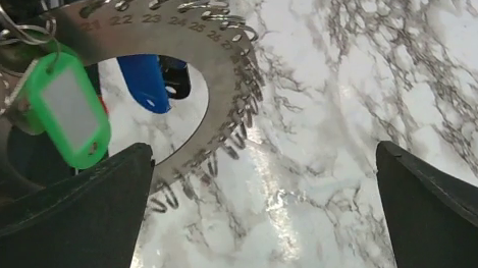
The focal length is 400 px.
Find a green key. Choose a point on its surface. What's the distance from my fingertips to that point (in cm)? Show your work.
Where the fingertips would meet: pixel (261, 152), depth ≈ 14.9 cm
Green key: pixel (58, 94), depth ≈ 12.8 cm
Ahead = object depth - fingertip depth = 12.8 - 14.9 = -2.1 cm
Right of the fingertips ≈ -6.5 cm
Down from the fingertips ≈ -2.1 cm
Distance = sqrt(ahead^2 + right^2 + down^2) = sqrt((-2.1)^2 + (-6.5)^2 + (-2.1)^2) = 7.1 cm
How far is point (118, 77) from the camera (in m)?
0.471
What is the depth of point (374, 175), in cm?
42.9
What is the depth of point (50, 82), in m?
0.125
